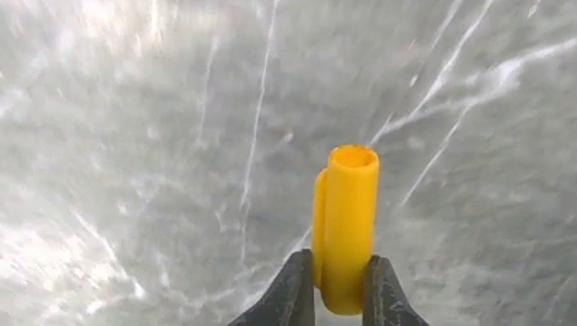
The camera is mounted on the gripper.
the spot at column 111, row 18 depth from viewpoint - 0.25 metres
farther item, the spot at column 239, row 160 vs the spot at column 315, row 243 - The spot at column 239, row 160
camera-to-spot at column 142, row 99 distance - 0.26 metres
the spot at column 349, row 108 distance from lens - 0.27 metres
viewer distance to the spot at column 487, row 191 - 0.29 metres
sensor-to-spot at column 17, row 249 distance - 0.26 metres
